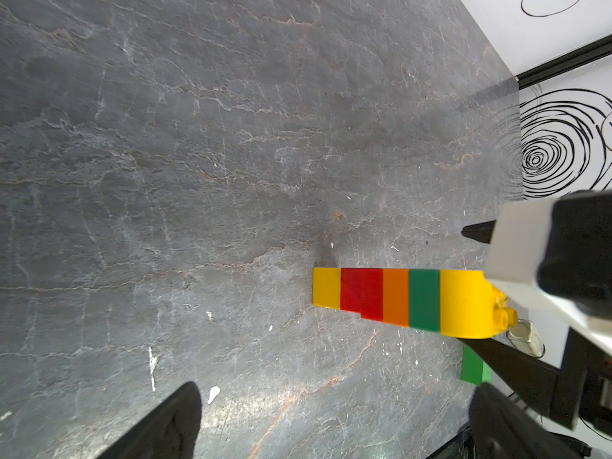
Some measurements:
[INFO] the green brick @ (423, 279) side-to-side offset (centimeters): right by 4.7
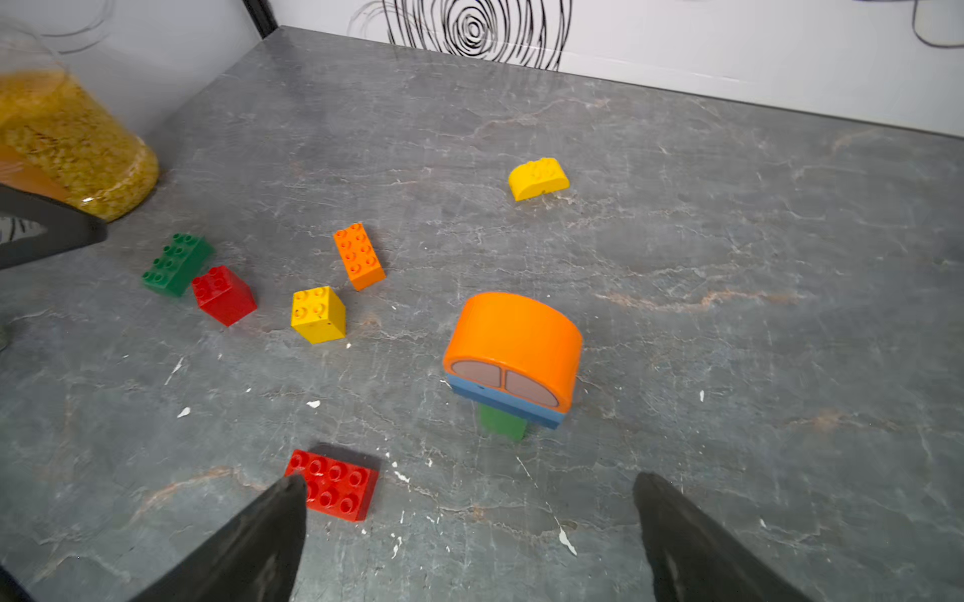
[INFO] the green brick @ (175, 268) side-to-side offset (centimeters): left by 30.8
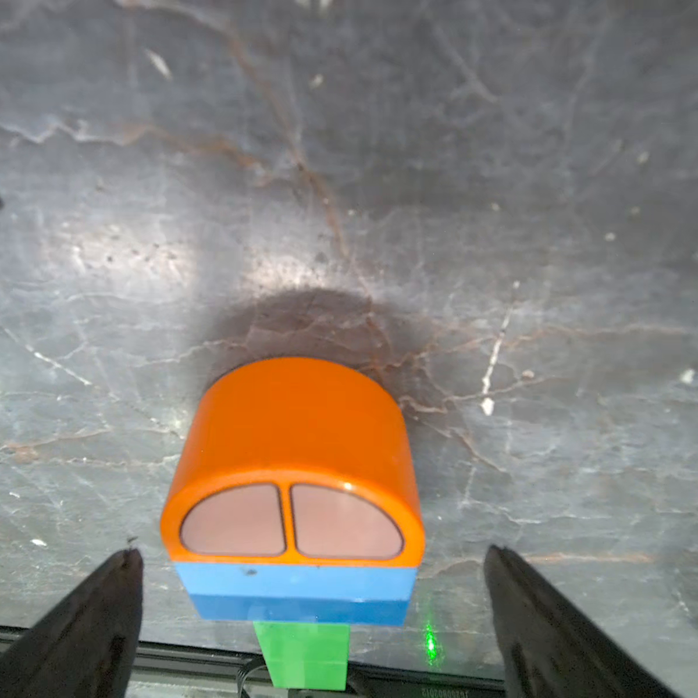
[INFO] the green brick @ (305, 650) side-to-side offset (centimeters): left by 0.4
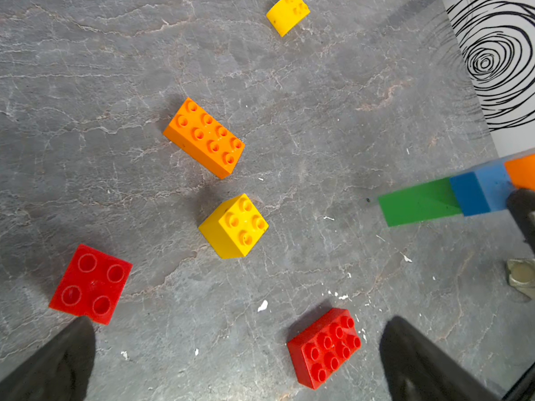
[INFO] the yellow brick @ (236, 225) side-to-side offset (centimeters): left by 0.3
